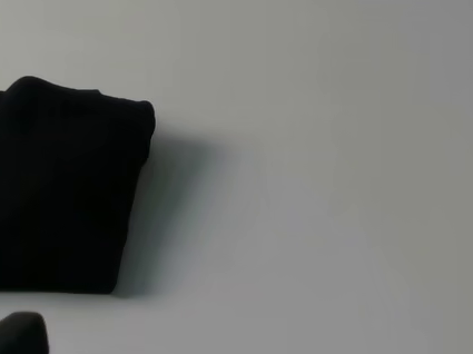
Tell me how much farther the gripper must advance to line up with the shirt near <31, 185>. Approx. 0.298 meters.
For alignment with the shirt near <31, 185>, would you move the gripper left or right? Left.
